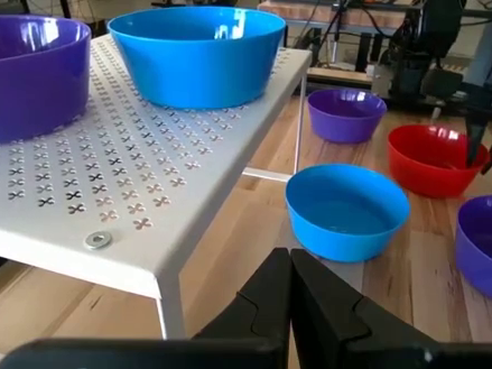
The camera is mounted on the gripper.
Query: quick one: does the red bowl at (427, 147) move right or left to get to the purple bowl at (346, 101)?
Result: Left.
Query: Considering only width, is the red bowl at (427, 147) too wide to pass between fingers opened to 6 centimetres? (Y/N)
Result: Y.
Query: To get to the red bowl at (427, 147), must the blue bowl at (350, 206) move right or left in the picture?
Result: Right.
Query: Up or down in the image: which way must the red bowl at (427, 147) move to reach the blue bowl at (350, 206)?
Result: Down.
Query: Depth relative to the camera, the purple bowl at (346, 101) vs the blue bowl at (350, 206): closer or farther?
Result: Farther.
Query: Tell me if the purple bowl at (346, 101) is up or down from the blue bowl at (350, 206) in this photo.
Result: Up.
